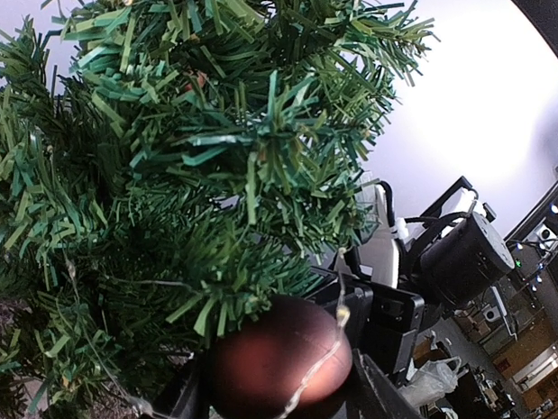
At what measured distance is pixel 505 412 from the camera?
2.338 m

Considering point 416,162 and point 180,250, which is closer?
point 180,250

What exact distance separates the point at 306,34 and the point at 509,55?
2.644ft

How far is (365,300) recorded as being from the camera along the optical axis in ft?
0.557

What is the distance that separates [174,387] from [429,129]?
739 millimetres

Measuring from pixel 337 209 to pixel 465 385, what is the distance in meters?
3.824

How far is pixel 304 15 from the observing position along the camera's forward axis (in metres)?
0.087

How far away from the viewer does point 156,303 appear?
96 millimetres

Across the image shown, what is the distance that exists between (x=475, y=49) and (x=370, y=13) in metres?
0.733

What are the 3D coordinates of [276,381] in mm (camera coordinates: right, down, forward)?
(0, 44, 70)

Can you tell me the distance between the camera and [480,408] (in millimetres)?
2352

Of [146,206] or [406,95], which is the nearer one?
[146,206]

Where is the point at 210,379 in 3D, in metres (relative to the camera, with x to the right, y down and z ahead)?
(-0.019, 0.047, 0.075)

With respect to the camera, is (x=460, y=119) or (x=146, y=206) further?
(x=460, y=119)

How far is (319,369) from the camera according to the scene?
73mm

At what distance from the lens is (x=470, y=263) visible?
202 mm

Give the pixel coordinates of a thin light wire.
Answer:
(341, 314)

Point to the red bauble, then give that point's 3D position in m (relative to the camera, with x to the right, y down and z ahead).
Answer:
(280, 360), at (0.001, 0.039, 0.073)

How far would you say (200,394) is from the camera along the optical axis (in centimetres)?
7.4
